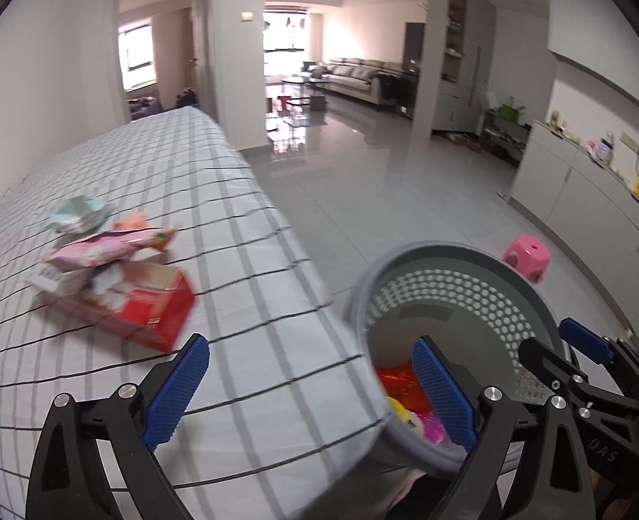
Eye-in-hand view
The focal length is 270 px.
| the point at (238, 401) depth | 14.0 centimetres. |
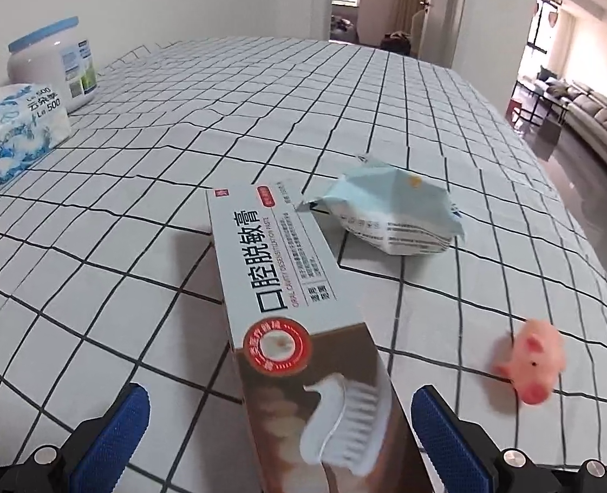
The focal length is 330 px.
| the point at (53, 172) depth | 26.5 centimetres. |
